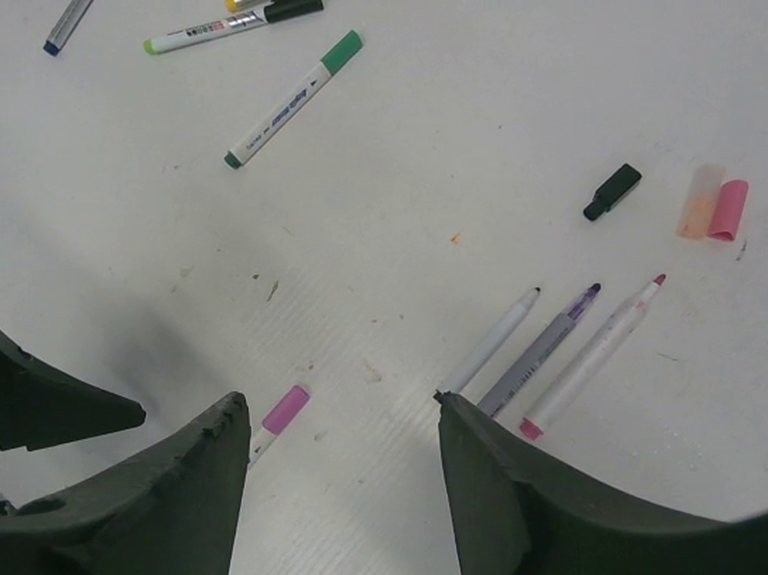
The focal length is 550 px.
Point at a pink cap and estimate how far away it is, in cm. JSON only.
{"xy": [733, 192], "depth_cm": 28.3}
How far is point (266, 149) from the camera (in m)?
0.38
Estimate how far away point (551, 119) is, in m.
0.33
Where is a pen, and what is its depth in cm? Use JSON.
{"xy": [562, 326], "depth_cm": 29.3}
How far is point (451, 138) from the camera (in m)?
0.34
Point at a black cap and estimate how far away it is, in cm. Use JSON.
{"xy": [621, 183], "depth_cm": 29.8}
